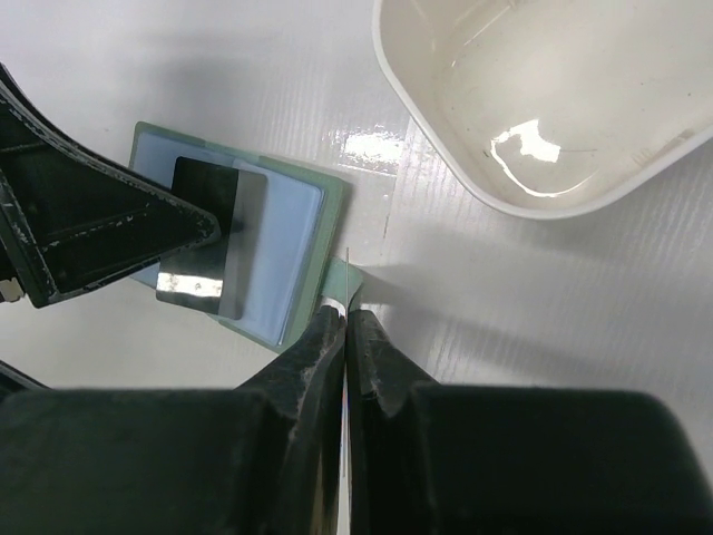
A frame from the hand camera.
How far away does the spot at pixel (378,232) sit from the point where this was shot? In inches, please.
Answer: I'd say 9.0 inches.
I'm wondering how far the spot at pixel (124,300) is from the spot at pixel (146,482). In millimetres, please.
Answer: roughly 313 millimetres
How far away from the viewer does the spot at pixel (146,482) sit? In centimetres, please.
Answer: Close to 2.9 centimetres.
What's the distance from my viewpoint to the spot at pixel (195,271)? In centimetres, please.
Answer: Around 26.0 centimetres.
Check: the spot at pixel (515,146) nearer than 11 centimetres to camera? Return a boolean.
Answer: false
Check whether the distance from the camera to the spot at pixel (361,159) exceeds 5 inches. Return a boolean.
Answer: true
